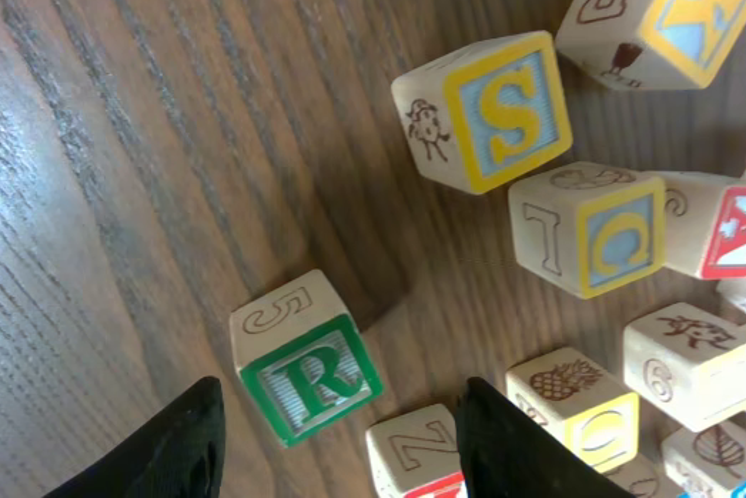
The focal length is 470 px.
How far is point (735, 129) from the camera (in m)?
0.167
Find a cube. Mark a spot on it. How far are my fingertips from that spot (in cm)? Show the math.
Where the fingertips would meet: pixel (332, 405), depth ≈ 9.5 cm
Cube: pixel (303, 363), depth ≈ 11.2 cm
Forward = object depth − fingertip depth = 11.2 − 9.5 = 1.7 cm
Right of the fingertips ≈ -0.7 cm
Down from the fingertips ≈ -0.4 cm
Straight-line distance = √(forward² + right² + down²) = √(1.7² + (-0.7)² + (-0.4)²) = 1.9 cm
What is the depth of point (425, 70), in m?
0.118
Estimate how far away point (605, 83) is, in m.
0.145
